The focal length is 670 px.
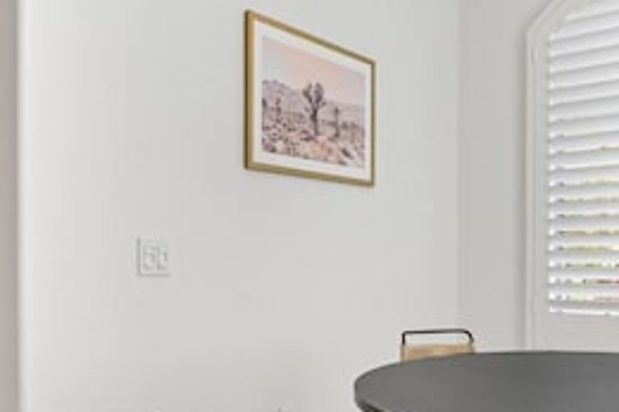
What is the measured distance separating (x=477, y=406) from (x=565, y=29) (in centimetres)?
263

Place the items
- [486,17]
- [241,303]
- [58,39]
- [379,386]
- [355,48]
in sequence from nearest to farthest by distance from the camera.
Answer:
[379,386] < [58,39] < [241,303] < [355,48] < [486,17]

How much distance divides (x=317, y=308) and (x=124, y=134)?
3.66 feet

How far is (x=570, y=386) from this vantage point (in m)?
1.48

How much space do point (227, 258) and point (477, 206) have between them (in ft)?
5.66

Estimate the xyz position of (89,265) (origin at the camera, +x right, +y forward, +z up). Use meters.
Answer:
(-0.65, 2.05, -0.19)

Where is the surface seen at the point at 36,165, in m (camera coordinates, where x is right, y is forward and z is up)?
(-0.75, 1.96, 0.10)

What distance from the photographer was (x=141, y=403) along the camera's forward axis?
7.06 ft

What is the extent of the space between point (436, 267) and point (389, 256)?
1.45ft

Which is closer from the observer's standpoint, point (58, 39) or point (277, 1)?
point (58, 39)

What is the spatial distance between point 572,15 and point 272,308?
2124 millimetres

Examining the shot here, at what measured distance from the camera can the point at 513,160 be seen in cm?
355

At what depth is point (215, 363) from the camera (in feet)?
7.87

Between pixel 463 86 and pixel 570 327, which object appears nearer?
pixel 570 327

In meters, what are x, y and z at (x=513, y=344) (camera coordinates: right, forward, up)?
(1.08, 3.42, -0.73)

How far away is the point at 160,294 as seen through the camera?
7.34 ft

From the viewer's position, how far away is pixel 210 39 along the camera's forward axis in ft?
8.15

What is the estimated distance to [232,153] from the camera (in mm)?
2522

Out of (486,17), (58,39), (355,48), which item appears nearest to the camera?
(58,39)

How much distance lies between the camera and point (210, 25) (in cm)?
249

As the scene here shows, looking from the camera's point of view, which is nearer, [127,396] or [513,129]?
[127,396]

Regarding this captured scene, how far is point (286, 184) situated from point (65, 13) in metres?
1.03

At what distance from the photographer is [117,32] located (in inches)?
86.4
